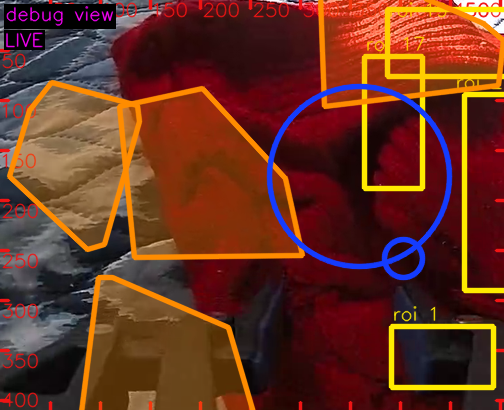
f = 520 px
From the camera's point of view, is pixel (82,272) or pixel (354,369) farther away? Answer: Pixel (82,272).
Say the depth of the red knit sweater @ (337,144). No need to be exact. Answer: 20 cm.
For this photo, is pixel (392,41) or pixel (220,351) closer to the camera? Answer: Pixel (220,351).
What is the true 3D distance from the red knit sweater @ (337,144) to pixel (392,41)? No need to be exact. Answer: 7 cm.
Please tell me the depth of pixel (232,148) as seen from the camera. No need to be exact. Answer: 20 cm.
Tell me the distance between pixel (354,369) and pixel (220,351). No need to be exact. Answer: 6 cm.
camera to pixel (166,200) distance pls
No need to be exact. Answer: 20 cm.
